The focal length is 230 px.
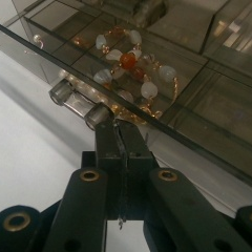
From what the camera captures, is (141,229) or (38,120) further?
(38,120)

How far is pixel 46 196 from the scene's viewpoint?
14.3 cm

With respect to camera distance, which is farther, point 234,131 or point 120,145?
point 234,131

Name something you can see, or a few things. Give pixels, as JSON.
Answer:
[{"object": "drawer", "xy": [166, 130]}]

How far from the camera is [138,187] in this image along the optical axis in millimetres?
78

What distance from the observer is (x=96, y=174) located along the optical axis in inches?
2.75

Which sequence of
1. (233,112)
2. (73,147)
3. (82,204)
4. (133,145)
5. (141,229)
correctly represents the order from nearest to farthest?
(82,204) < (133,145) < (141,229) < (73,147) < (233,112)

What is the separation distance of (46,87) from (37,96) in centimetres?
1.1

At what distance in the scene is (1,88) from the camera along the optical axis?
18.7 centimetres

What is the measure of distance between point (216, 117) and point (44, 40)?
0.557 feet

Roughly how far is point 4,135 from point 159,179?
0.140 metres

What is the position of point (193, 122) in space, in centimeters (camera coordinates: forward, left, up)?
(17.8, -5.0, 0.3)

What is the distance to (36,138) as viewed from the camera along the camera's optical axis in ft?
0.536

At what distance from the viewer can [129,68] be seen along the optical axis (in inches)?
7.78

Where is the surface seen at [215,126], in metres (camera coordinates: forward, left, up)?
(0.176, -0.064, 0.000)

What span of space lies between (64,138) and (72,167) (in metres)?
0.024

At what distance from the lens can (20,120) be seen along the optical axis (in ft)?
0.561

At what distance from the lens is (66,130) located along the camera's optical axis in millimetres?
166
